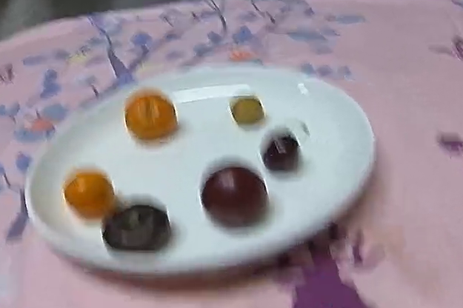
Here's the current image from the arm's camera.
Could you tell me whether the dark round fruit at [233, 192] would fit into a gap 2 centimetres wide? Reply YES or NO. NO
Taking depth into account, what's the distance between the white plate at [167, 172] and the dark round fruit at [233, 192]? 9.7 centimetres
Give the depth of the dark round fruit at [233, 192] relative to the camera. 26.9 centimetres
